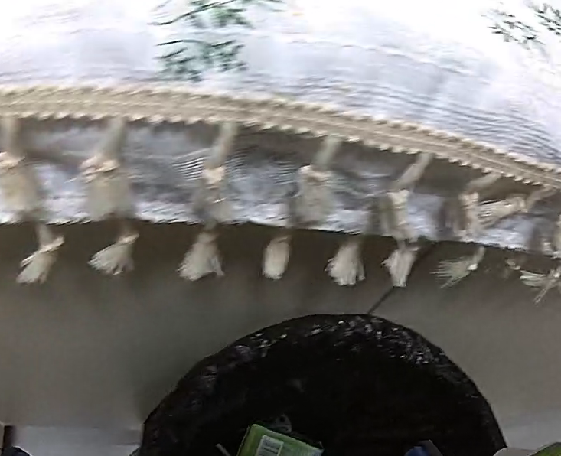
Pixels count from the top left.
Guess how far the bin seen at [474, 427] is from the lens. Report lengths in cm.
31.3
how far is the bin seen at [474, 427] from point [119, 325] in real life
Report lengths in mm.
275
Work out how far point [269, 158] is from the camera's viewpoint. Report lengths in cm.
13.9
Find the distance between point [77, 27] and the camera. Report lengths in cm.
10.9
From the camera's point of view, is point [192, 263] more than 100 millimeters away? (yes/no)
Yes
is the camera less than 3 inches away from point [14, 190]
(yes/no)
No
